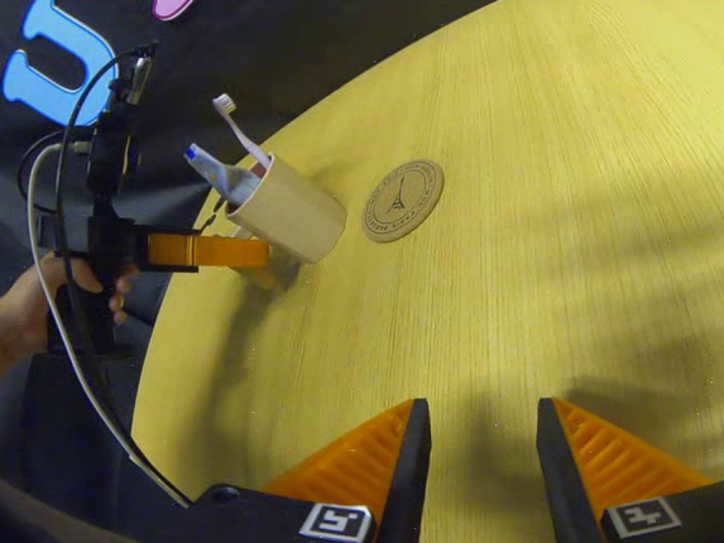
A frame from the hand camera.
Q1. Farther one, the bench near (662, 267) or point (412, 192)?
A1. My answer is point (412, 192).

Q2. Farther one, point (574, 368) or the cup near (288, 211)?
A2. My answer is the cup near (288, 211).

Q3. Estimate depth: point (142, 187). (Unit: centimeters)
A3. 90.1 cm, roughly.

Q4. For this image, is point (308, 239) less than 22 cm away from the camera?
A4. no

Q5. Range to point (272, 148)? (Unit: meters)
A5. About 0.718 m.

